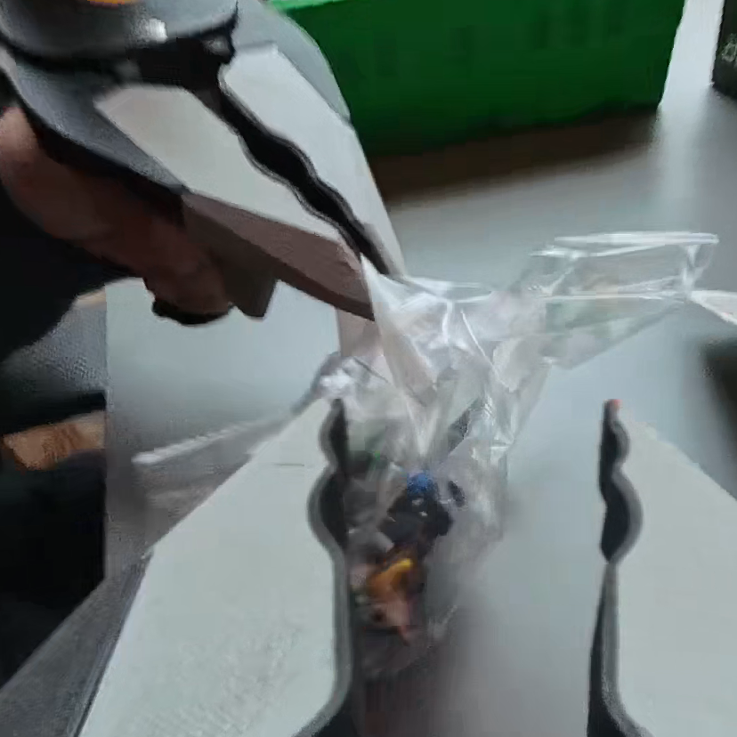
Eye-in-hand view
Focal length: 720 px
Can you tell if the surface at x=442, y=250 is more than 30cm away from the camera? Yes.
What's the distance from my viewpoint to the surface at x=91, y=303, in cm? 50.5cm.
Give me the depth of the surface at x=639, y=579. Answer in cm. 8.4cm.
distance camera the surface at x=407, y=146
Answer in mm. 502mm.
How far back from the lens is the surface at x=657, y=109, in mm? 490mm.
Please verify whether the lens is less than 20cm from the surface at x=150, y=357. No.
